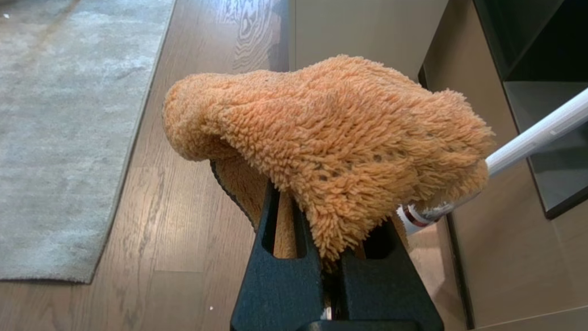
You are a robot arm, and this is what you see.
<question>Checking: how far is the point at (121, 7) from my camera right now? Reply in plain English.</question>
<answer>Somewhere near 1.403 m.</answer>
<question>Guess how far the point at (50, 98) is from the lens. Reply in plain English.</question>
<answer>I'd say 1.180 m.</answer>
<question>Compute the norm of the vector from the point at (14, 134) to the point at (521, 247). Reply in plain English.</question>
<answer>approx 1.398 m</answer>
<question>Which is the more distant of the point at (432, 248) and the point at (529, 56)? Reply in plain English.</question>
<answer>Farther: the point at (432, 248)</answer>
